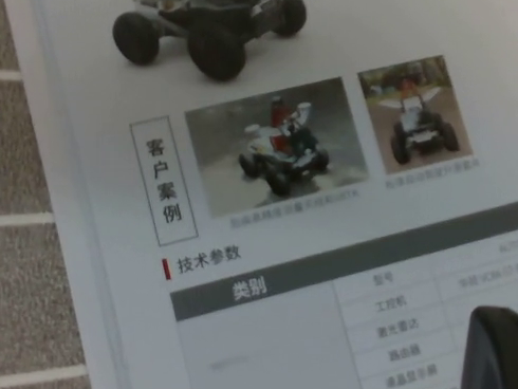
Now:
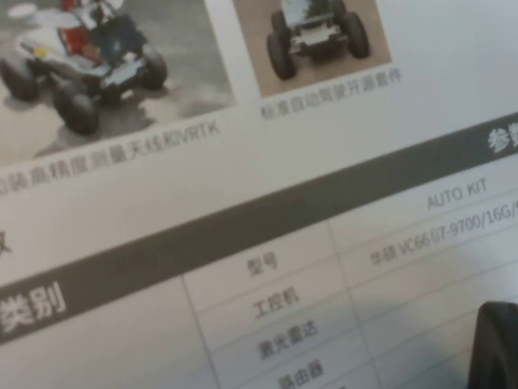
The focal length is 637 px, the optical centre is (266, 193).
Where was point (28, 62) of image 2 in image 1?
[254, 155]
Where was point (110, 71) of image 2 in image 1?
[296, 159]
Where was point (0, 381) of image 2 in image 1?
[233, 331]
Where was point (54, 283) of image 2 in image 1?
[261, 277]
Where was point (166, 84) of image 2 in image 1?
[328, 166]
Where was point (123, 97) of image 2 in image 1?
[303, 174]
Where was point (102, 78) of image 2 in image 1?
[292, 164]
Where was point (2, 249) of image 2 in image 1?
[236, 256]
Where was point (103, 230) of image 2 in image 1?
[289, 250]
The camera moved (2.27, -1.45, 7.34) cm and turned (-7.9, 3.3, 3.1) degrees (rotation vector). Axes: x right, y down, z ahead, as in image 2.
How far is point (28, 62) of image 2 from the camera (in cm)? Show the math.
Same point in image 1: (254, 155)
Lens distortion: small
With the camera's turn undone = (254, 155) rotated by (7.9, -3.3, -3.1) degrees = (212, 67)
Disparity in x = 212 - 28 = 184 px
Pixels from centre = 212 - 266 = -54 px
Depth = (focal length × move right - pixels from centre × move ahead) / disparity = (637 × 2.27 - (-54) × 7.34) / 184 = (1445.99 - (-396.36)) / 184 = 1842.35 / 184 = 10.0 cm
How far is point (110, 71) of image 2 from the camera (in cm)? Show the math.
Same point in image 1: (296, 159)
Lens distortion: small
With the camera's turn undone = (296, 159) rotated by (7.9, -3.3, -3.1) degrees = (255, 69)
Disparity in x = 255 - 110 = 145 px
Pixels from centre = 255 - 266 = -11 px
Depth = (focal length × move right - pixels from centre × move ahead) / disparity = (637 × 2.27 - (-11) × 7.34) / 145 = (1445.99 - (-80.74)) / 145 = 1526.73 / 145 = 10.5 cm
